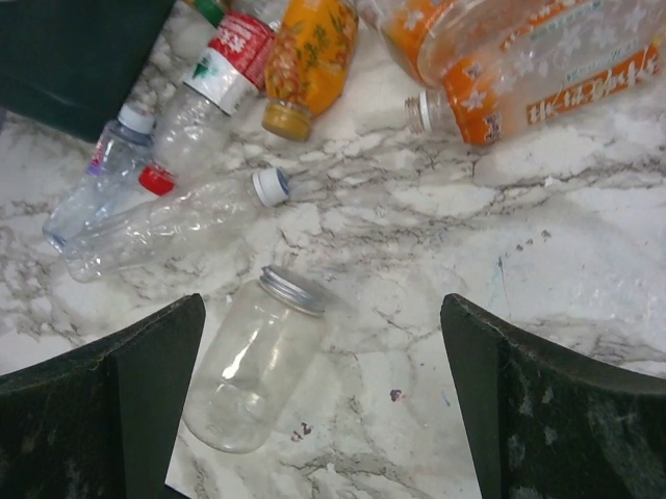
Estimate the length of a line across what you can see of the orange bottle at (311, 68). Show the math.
Actual size ≈ 6.7 cm
Opposite edges: (268, 56), (345, 78)
Size in pixels = sqrt((345 - 268)^2 + (78 - 56)^2) = 80 px
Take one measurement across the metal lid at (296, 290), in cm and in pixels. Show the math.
Actual size ≈ 5.0 cm
Opposite edges: (263, 274), (326, 305)
Size in pixels = sqrt((326 - 263)^2 + (305 - 274)^2) = 70 px
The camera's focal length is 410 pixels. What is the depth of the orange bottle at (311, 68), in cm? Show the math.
Depth = focal length * actual size / size in pixels = 410 * 6.7 / 80 = 34.3 cm
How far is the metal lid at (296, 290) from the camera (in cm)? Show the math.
Depth = focal length * actual size / size in pixels = 410 * 5.0 / 70 = 29.3 cm
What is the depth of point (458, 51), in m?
0.283
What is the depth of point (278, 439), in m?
0.328
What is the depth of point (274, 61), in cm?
32.4
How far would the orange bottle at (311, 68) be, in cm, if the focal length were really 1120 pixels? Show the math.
Depth = focal length * actual size / size in pixels = 1120 * 6.7 / 80 = 93.8 cm
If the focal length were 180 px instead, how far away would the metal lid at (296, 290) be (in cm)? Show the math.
Depth = focal length * actual size / size in pixels = 180 * 5.0 / 70 = 12.9 cm
